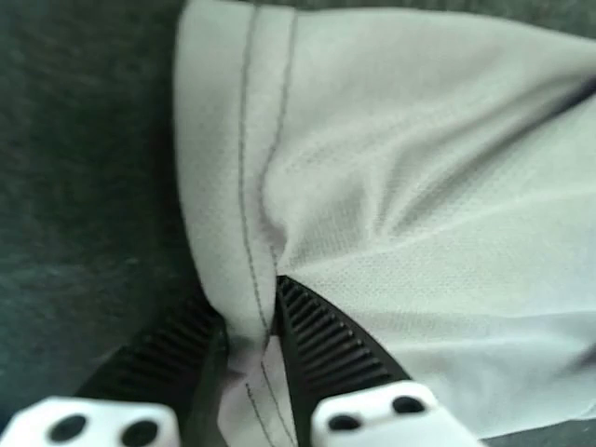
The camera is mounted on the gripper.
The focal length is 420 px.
- distance from camera to the grey shirt near [410, 178]? A rough figure will do. Say it as you would aloud.
- twelve centimetres
- whats closer to the camera the spot at [344, 404] or the spot at [315, 182]
- the spot at [344, 404]
- How far from the grey shirt near [410, 178] is the spot at [550, 275]? A rough figure will do. Say it as you would aloud.
- seven centimetres
- How much more distant than the spot at [357, 354] is the spot at [458, 268]? A rough figure will do. Say it as you would aloud.
- five centimetres
- How much depth separates the spot at [149, 68] from the spot at [550, 275]? A rough figure will do. Say it as you would aloud.
- six centimetres
- Quick one: depth of the spot at [414, 358]? A rough figure will do. Say it as you would aloud.
- sixteen centimetres
- Tell me how far it is between the spot at [458, 268] and the spot at [414, 358]. A rough figure will do. Say it as you would aloud.
- four centimetres
- Please determine how far apart the spot at [357, 354] and the spot at [315, 182] are. A rough figure will do. Say it as you would aloud.
- four centimetres
